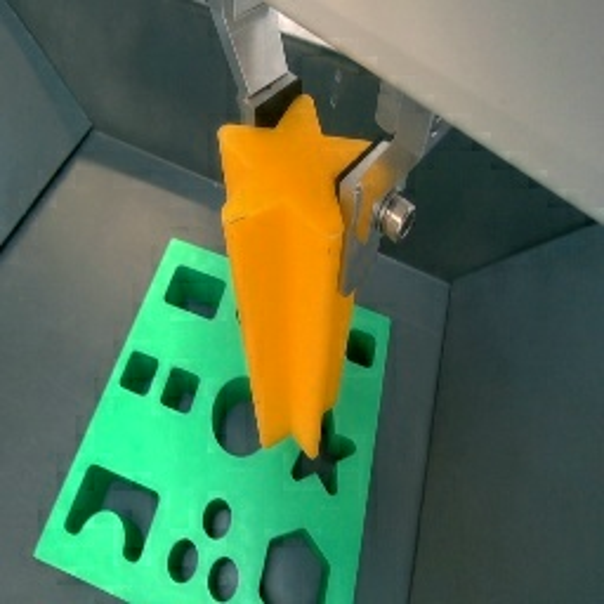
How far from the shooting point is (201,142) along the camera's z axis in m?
0.45

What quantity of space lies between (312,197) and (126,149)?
450mm

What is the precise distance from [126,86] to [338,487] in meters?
0.42

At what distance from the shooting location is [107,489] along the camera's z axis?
0.32 meters

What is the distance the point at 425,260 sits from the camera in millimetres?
434

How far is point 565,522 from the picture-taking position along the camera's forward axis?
257 mm

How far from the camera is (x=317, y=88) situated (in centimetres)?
37.5

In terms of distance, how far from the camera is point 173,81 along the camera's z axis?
42.1cm

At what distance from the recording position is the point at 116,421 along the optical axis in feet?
1.00

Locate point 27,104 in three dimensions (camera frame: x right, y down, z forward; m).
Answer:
(-0.327, -0.181, 0.445)

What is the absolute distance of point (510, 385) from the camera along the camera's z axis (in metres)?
0.33

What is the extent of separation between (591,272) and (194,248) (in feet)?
1.20

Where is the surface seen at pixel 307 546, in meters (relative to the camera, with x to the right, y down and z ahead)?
(0.011, 0.158, 0.317)

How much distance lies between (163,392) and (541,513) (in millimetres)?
305

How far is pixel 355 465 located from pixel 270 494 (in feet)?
0.23

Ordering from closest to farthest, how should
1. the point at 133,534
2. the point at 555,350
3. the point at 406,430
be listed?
the point at 133,534 → the point at 555,350 → the point at 406,430

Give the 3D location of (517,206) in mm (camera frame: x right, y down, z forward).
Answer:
(222, -72, 364)

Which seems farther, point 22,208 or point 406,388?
point 22,208

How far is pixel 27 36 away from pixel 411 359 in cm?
54.5

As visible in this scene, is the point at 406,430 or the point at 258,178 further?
the point at 406,430

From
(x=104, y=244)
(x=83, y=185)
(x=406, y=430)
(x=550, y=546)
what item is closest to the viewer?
(x=550, y=546)

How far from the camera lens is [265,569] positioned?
30.9 cm

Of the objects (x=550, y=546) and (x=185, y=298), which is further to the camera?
(x=185, y=298)
